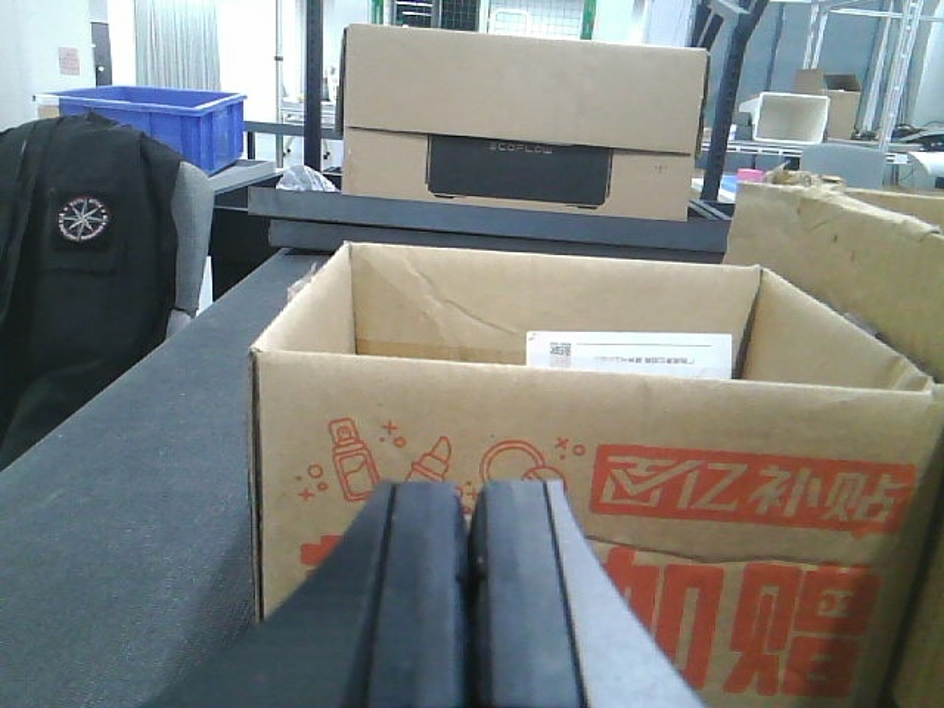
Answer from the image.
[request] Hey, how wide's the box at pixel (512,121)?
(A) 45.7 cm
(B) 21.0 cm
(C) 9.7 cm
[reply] (B) 21.0 cm
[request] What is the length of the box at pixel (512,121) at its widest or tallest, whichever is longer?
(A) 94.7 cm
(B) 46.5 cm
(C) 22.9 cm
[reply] (B) 46.5 cm
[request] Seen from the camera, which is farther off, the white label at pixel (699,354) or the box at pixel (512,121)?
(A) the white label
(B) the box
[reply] (B) the box
